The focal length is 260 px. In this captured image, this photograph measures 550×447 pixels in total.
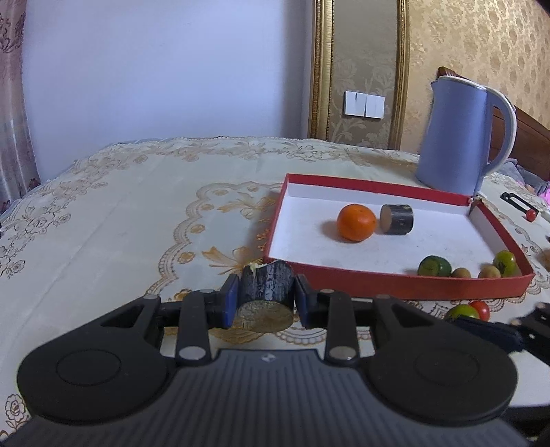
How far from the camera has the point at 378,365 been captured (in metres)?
0.05

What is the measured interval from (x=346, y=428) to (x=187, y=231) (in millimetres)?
275

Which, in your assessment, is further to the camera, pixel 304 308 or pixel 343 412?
pixel 304 308

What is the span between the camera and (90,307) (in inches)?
6.98

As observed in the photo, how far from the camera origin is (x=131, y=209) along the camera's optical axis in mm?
328

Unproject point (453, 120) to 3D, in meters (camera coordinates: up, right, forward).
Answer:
(0.180, 0.341, 0.357)

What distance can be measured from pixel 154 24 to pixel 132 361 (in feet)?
3.39

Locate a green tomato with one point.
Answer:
(462, 313)

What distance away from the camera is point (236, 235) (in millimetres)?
284

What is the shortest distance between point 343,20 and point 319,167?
66.3cm

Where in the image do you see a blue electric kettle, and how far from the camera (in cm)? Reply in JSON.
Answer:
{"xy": [461, 138], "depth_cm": 35.7}

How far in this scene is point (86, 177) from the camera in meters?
0.44

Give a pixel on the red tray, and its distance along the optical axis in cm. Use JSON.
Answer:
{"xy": [395, 284], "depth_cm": 18.9}

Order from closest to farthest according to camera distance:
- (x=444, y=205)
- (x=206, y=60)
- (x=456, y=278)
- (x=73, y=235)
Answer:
1. (x=456, y=278)
2. (x=73, y=235)
3. (x=444, y=205)
4. (x=206, y=60)

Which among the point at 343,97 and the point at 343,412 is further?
the point at 343,97

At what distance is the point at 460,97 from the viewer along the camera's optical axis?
1.088 feet

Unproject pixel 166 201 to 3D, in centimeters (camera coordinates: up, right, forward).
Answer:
(2.3, -14.7, 34.9)

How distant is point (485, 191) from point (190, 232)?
62.9cm

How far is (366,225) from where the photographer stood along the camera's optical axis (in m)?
0.26

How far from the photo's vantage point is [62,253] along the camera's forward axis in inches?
9.22
